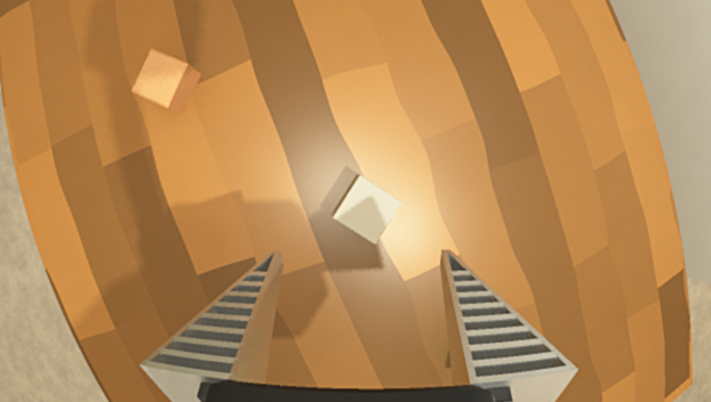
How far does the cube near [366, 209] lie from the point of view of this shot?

About 9.9 inches

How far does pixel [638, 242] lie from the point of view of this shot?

About 11.9 inches

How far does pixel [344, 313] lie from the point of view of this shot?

About 11.3 inches

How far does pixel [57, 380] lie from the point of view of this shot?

About 44.3 inches

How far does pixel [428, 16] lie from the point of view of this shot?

About 10.9 inches

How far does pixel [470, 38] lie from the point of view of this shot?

About 11.1 inches

